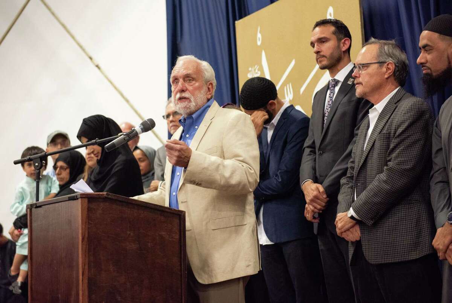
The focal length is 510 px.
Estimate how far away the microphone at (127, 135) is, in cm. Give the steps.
Opposite edges: (104, 147), (154, 121)
Real span across the line of sight ≈ 25.8 cm
Span in pixels = √((154 - 104)² + (147 - 121)²) = 56 px
Distance = focal length × real span / span in pixels = 510 × 25.8 / 56 = 235.0 cm
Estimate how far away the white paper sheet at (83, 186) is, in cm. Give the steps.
Opposite edges: (70, 186), (93, 192)
Real span across the line of sight ≈ 10.5 cm
Span in pixels = √((93 - 70)² + (192 - 186)²) = 24 px
Distance = focal length × real span / span in pixels = 510 × 10.5 / 24 = 223.1 cm
